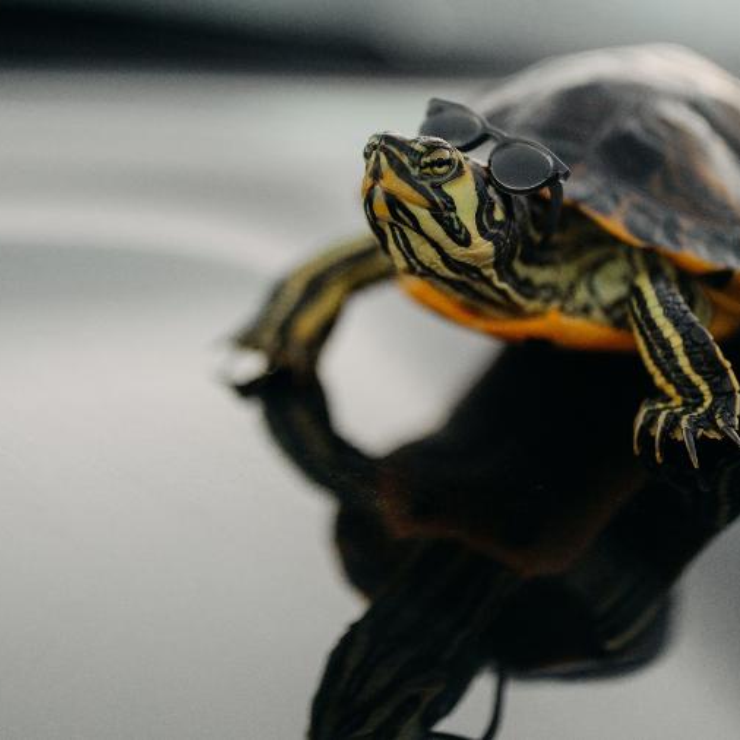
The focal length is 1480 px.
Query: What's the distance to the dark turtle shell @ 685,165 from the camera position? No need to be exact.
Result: 0.46 m
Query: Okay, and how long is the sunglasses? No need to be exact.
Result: 0.05 m
